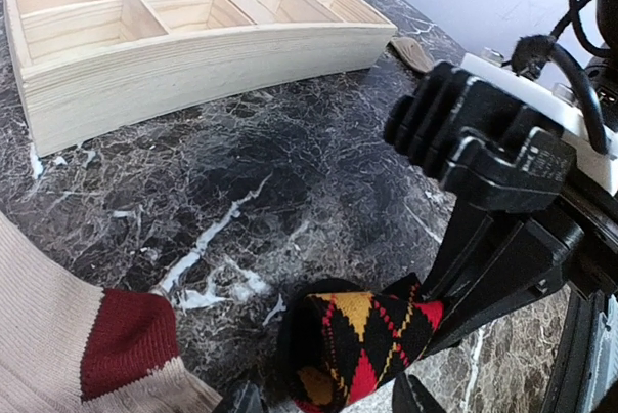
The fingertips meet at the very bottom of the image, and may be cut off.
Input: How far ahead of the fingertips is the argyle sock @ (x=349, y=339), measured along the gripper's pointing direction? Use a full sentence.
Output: In the gripper's forward direction, the gap from the tips to the argyle sock @ (x=349, y=339) measures 1.0in.
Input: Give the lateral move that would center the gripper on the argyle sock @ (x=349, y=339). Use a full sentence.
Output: I need to move sideways to line up with the argyle sock @ (x=349, y=339), and the move is 0.3in right.
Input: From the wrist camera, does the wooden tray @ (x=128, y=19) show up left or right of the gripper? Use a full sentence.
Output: To bring the tool in line with the wooden tray, nudge it left.
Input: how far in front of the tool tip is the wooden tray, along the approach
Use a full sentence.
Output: In the pointing direction, the distance still to close between the jaws and the wooden tray is 5.9in.
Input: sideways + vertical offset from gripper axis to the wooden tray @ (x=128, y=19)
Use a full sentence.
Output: To center the wooden tray @ (x=128, y=19) on the tool axis, the gripper moves 4.9in left and 4.9in up.
